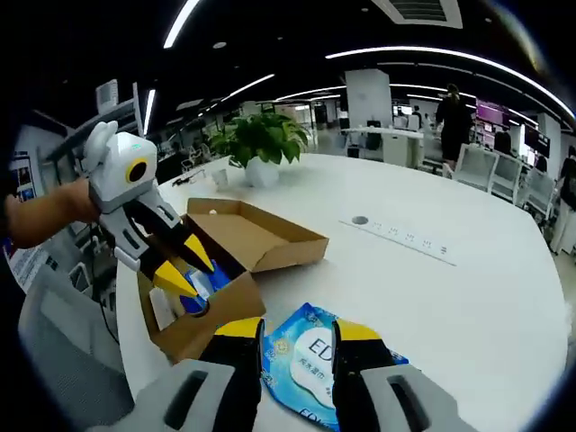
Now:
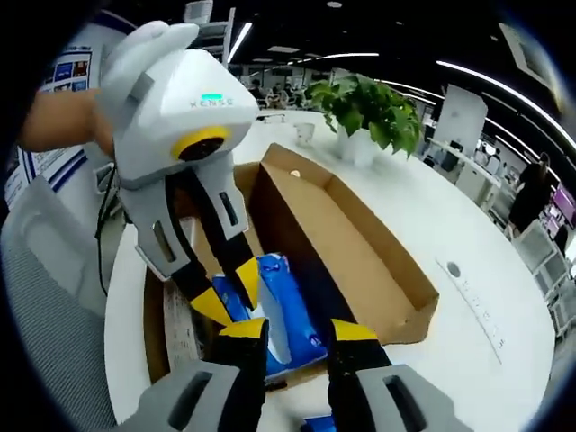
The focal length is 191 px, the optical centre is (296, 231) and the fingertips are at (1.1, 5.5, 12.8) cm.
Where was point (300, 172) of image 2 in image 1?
[215, 209]
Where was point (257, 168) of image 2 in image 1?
[186, 218]
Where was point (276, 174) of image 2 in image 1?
[199, 217]
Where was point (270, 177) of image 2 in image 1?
[194, 221]
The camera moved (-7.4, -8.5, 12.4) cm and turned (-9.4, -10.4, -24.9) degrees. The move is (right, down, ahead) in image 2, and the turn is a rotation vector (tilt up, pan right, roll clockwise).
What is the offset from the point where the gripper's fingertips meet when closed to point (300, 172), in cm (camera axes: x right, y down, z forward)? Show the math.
Match in image 1: (215, 209)
Lens distortion: too large to triangulate
Depth ≈ 33.8 cm
Right of the camera ≈ 0.6 cm
Down from the camera ≈ -10.8 cm
Offset = (right, down, depth) − fingertips = (0.6, -10.8, 33.8) − (1.1, 5.5, 12.8) = (-0.5, -16.3, 21.0) cm
Between the fingers? no
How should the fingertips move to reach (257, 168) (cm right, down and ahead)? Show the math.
Match in image 1: (186, 218)
Lens distortion: too large to triangulate
Depth ≈ 29.3 cm
Right of the camera ≈ -6.3 cm
Down from the camera ≈ -10.1 cm
Offset = (right, down, depth) − fingertips = (-6.3, -10.1, 29.3) − (1.1, 5.5, 12.8) = (-7.4, -15.6, 16.5) cm
Between the fingers? no
